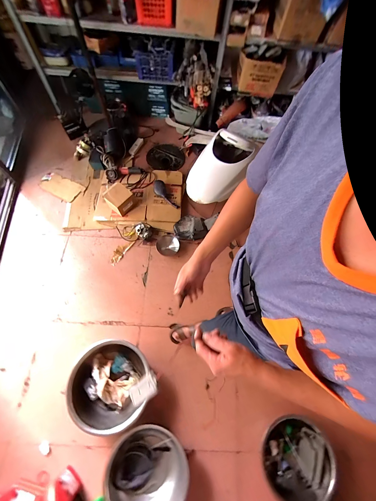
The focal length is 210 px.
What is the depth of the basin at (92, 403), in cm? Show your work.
Endpoints: (111, 339), (111, 435)
True span ≈ 51.4 cm
Apparent span = 435 − 339 = 96 px
Distance = focal length × true span ÷ apparent span = 210 × 51.4 ÷ 96 = 112.4 cm
